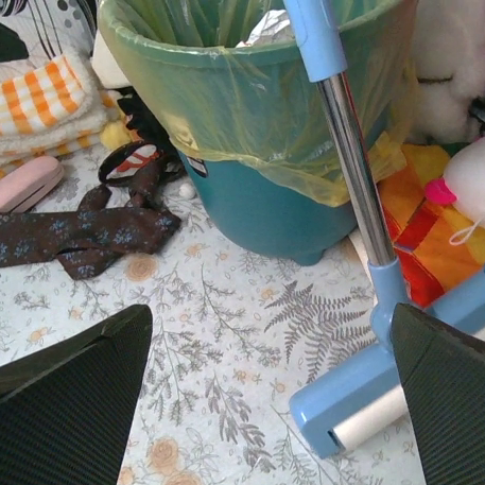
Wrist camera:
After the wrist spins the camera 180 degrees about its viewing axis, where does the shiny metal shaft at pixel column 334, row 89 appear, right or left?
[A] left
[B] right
[A] left
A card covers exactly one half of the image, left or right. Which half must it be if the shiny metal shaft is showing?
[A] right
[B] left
[B] left
